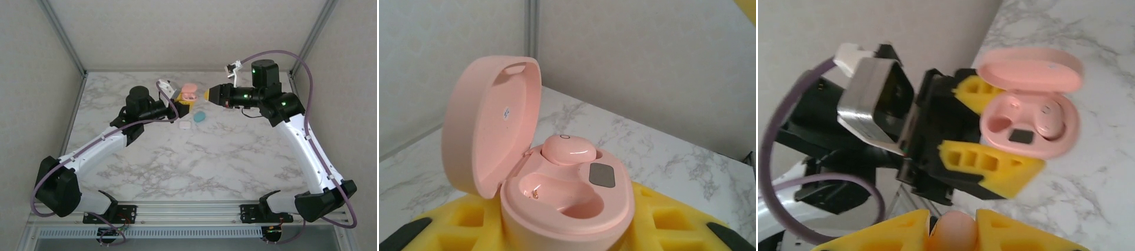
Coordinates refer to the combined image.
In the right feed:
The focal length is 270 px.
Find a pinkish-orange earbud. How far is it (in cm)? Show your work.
Pixel: (952, 239)
Edges: (933, 232), (973, 250)
Size in the image = √((973 - 933)² + (250 - 232)²) = 44 px
Real size ≈ 1.4 cm
Depth = focal length × real size / size in the image = 270 × 1.4 / 44 = 8.6 cm
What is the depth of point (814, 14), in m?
0.606
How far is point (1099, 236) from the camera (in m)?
0.391
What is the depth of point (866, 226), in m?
0.834
